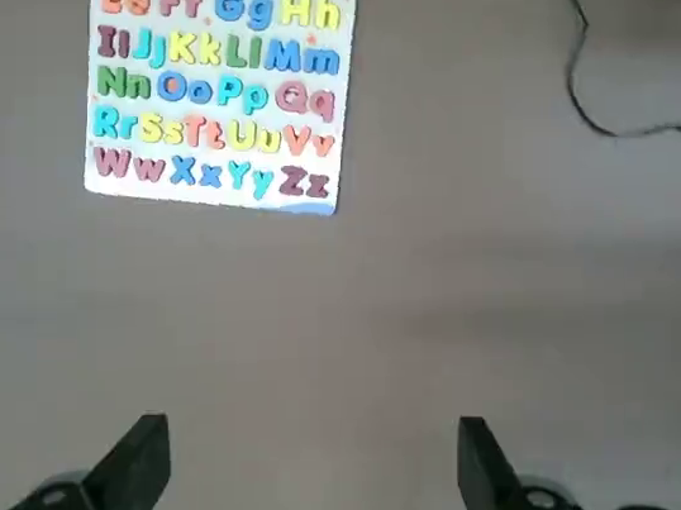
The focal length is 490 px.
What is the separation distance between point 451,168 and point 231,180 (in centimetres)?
25.2

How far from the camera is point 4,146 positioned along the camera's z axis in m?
0.587

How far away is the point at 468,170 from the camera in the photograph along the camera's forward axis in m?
0.553

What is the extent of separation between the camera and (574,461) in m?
0.582

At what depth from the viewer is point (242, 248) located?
581mm

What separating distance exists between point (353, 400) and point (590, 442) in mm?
288

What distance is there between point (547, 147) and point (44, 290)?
0.620 metres

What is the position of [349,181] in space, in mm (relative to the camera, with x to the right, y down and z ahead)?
(11, -84, 564)

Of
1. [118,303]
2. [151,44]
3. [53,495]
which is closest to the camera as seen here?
[53,495]

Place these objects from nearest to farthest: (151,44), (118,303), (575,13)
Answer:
(575,13), (151,44), (118,303)

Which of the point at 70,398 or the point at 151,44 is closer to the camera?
the point at 151,44

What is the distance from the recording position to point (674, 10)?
0.519 meters

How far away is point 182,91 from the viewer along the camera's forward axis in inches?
22.14

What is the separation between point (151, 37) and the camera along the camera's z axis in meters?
0.559

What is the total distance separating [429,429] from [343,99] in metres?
0.401

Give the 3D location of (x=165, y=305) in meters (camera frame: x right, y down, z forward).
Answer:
(-0.213, 0.062, 0.596)

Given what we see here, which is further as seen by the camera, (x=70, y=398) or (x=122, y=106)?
(x=70, y=398)

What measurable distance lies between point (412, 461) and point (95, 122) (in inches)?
21.84

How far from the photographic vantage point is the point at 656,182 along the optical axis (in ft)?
1.773

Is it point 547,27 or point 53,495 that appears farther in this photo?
point 547,27

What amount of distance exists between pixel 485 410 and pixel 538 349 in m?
0.096

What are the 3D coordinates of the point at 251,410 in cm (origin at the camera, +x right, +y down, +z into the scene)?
(-11.0, 19.3, 60.4)

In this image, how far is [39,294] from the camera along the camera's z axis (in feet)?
1.986
